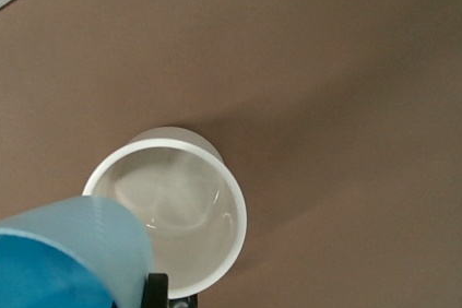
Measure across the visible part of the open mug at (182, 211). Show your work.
Actual span ≈ 9.0 cm
Edge pixels: (127, 144), (229, 268)
Span in the image = sqrt((229 - 127)^2 + (268 - 144)^2) = 161 px
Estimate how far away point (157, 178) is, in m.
0.32
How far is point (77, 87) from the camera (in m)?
0.31
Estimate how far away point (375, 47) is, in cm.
29.4
